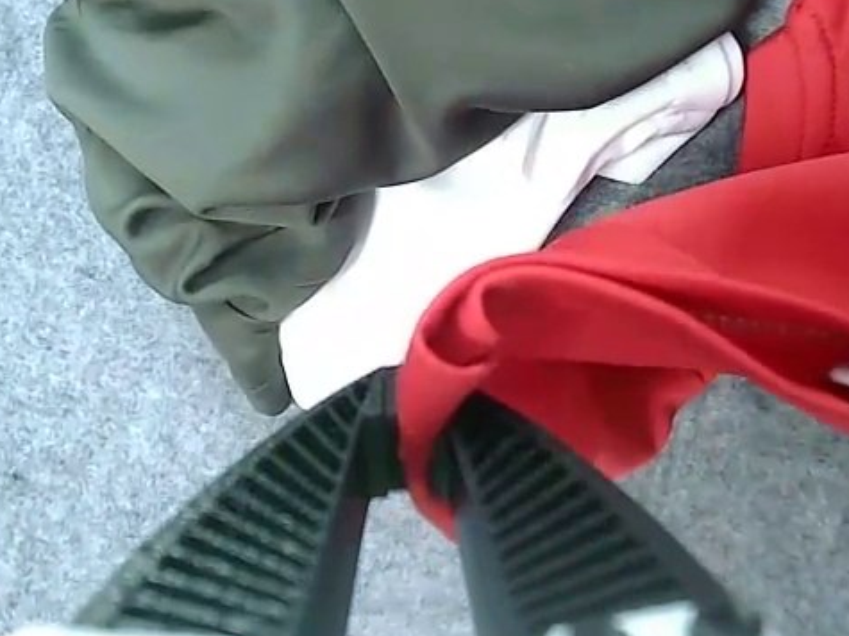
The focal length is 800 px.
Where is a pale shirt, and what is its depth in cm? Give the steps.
Position in the image: (424, 252)
Endpoints: (283, 356), (647, 82)
Size in pixels = √((647 − 283)² + (356 − 82)²) = 456 px
Actual size ≈ 13.5 cm
Distance from the camera = focal length × actual size ÷ size in pixels = 800 × 13.5 ÷ 456 = 23.7 cm
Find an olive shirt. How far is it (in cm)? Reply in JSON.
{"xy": [370, 4], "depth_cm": 19.4}
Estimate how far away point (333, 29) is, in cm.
19.6
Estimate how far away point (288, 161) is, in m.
0.204
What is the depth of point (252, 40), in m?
0.207
